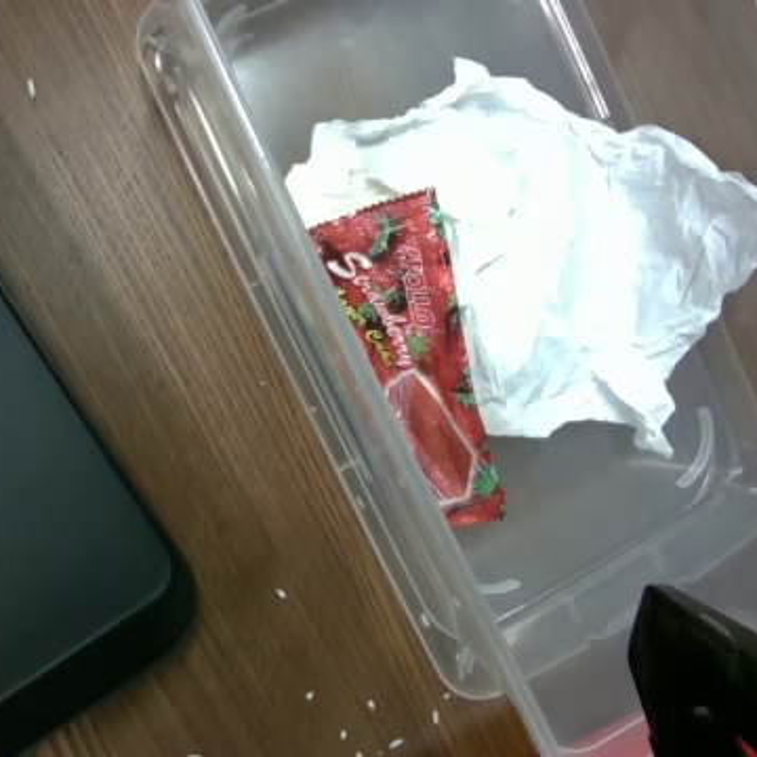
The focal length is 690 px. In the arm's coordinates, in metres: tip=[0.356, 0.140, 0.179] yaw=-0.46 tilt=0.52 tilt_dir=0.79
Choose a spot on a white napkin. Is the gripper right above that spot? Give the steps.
White napkin: at (610, 234)
Spot straight below the gripper: (220, 476)
Error right in the image ≈ 0.163 m
Error up in the image ≈ 0.104 m
Image right, in the arm's axes = (cos(yaw), sin(yaw)) = (cos(-0.46), sin(-0.46)) = (0.896, -0.444)
Image up, in the arm's axes = (-sin(yaw), cos(yaw)) = (0.444, 0.896)
Move = error right · image right + error up · image up = 0.163 · (0.896, -0.444) + 0.104 · (0.444, 0.896) = (0.192, 0.021) m
New position = tip + move = (0.356, 0.140) + (0.192, 0.021) = (0.548, 0.161) m
Length of the move = √(0.192² + 0.021²) = 0.193 m
Lined up (within 0.02 m)? 0.193 ≥ 0.02, so no
